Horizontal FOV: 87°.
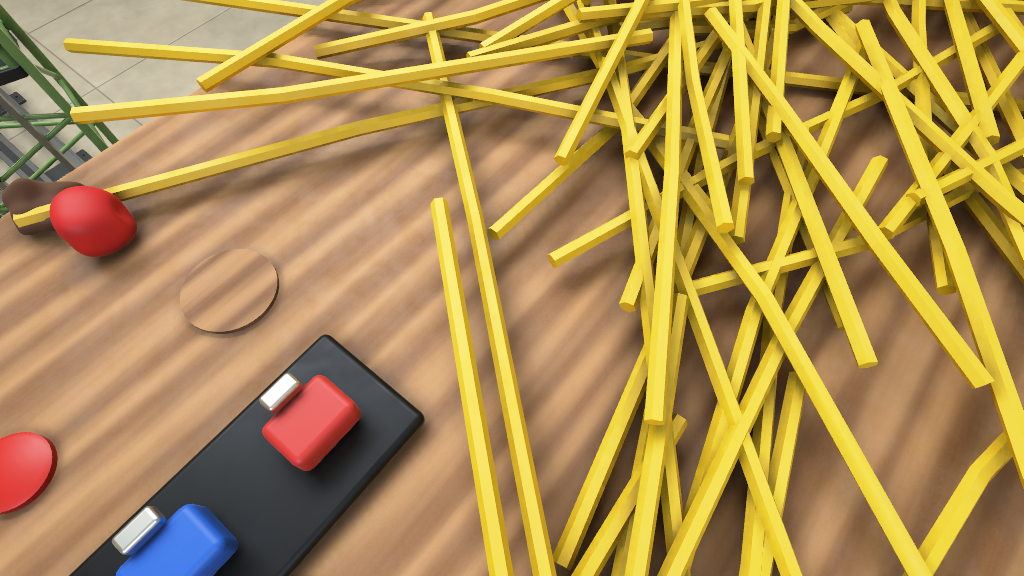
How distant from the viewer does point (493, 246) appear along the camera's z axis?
62.0 centimetres

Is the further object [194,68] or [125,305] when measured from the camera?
[194,68]

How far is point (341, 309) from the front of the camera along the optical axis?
22.74 inches

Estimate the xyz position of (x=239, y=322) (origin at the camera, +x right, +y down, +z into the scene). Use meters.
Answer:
(-0.282, 0.036, 0.561)

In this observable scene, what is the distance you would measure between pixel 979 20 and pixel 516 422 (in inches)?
37.88

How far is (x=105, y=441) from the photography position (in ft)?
1.666

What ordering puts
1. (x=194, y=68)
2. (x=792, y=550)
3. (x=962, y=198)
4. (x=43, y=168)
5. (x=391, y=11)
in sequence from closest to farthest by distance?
(x=792, y=550) < (x=962, y=198) < (x=391, y=11) < (x=43, y=168) < (x=194, y=68)

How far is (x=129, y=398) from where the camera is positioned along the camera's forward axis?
52.7 centimetres

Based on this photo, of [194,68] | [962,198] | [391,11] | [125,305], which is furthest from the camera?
[194,68]

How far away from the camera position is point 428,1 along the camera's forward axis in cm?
81.8

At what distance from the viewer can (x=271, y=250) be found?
1.997ft

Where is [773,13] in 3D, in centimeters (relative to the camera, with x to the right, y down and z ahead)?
(37.3, -39.1, 77.2)

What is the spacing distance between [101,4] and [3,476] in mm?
2434

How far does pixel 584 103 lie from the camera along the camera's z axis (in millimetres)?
635

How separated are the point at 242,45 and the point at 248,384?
2.005m

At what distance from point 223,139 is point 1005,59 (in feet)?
3.619

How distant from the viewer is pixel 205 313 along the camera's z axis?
56.4 cm

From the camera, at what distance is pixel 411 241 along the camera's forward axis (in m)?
0.620

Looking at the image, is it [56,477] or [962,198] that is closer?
[56,477]

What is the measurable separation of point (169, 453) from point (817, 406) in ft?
1.963

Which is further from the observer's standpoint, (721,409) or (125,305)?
(125,305)

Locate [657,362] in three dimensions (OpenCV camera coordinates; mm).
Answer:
(129, 66, 480)

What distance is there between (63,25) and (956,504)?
9.631 feet
